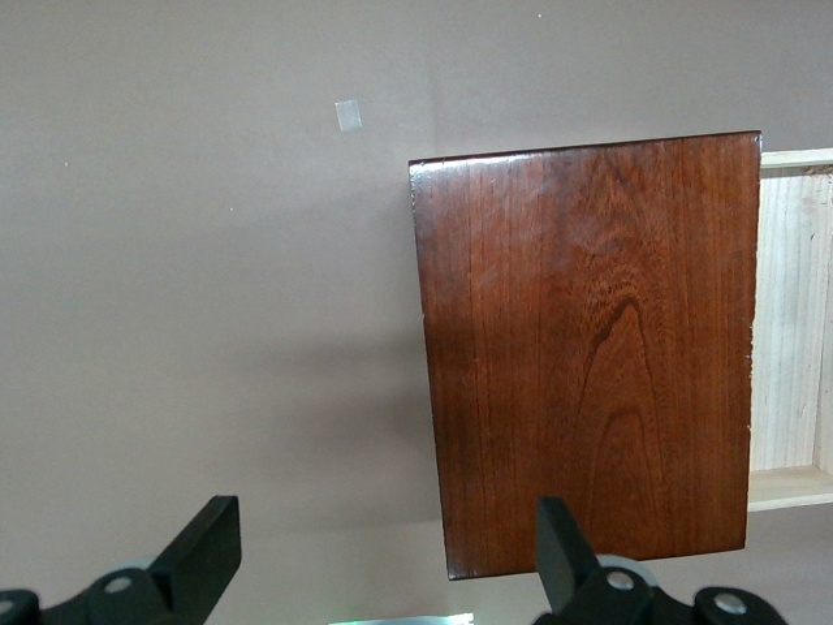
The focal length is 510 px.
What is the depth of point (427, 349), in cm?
38.4
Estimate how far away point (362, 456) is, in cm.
62.7
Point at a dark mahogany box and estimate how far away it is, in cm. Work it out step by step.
Position in the image: (586, 352)
Edges: (429, 370), (752, 342)
Apparent size = sqrt((752 - 429)^2 + (370 - 342)^2) = 324 px
True size: about 25.3 cm
Distance from the camera = focal length * true size / apparent size = 510 * 25.3 / 324 = 39.8 cm
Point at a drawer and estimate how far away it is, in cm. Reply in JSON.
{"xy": [792, 327], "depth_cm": 48.7}
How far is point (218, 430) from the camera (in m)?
0.616
